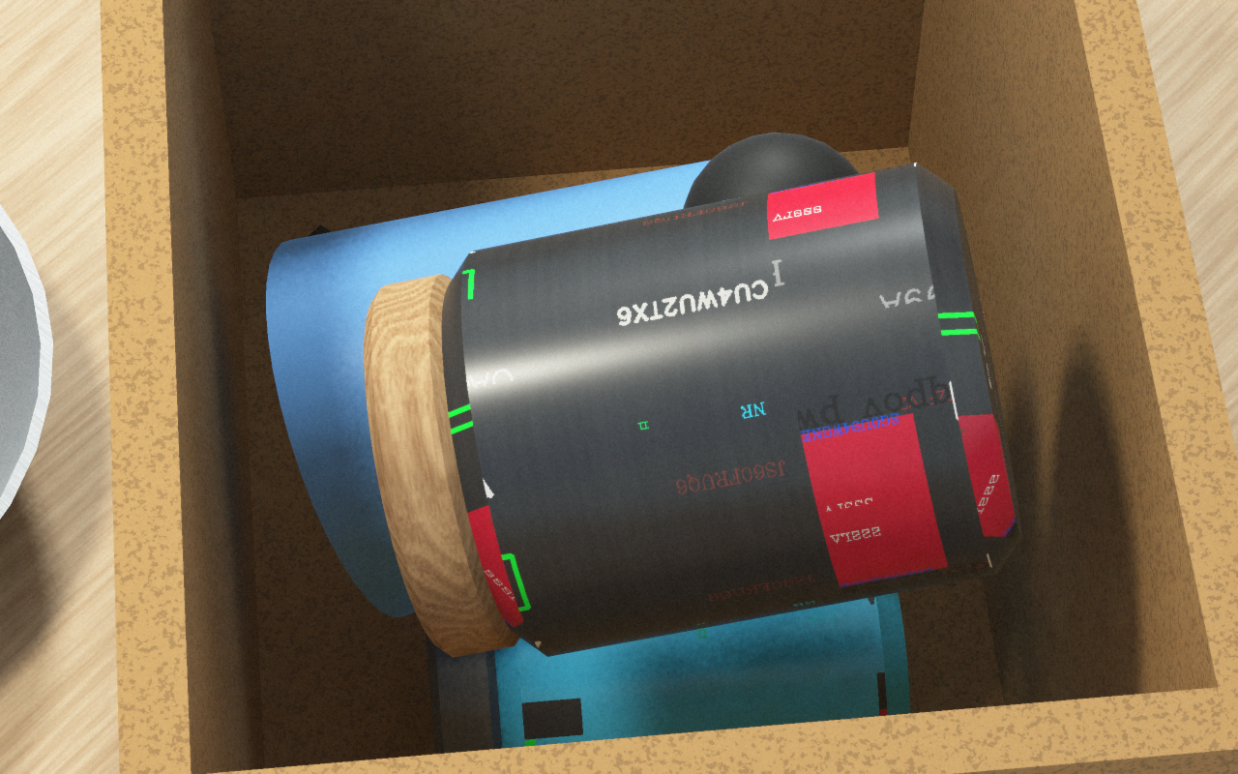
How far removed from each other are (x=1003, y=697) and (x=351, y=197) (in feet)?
0.714

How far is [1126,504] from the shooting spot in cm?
69.4

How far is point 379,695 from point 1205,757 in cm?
29.4

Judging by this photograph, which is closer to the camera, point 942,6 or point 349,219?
point 942,6

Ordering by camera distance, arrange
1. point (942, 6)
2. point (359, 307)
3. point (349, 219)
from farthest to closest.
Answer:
point (349, 219), point (942, 6), point (359, 307)

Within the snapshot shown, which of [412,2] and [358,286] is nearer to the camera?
[358,286]

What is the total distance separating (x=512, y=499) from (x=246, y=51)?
269mm

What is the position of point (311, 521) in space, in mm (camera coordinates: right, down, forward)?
(-75, 33, 894)

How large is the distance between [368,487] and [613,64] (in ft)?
0.609

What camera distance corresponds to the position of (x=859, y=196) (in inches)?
26.27

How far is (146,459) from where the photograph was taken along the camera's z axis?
0.649 metres

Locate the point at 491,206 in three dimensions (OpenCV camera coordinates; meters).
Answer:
(-0.028, -0.039, 0.789)

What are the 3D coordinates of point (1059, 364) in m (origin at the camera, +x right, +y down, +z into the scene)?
(0.091, -0.005, 0.754)

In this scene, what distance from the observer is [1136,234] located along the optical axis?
0.676m

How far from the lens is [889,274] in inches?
25.65

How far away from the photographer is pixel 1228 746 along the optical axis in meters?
0.619

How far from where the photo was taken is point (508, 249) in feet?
2.247

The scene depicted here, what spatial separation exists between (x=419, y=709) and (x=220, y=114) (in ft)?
0.508

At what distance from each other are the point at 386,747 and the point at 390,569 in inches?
3.68

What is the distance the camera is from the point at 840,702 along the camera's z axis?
808mm

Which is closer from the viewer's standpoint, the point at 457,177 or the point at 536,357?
the point at 536,357

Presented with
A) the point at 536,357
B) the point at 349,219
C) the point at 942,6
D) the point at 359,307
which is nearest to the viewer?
the point at 536,357

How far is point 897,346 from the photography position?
25.48 inches
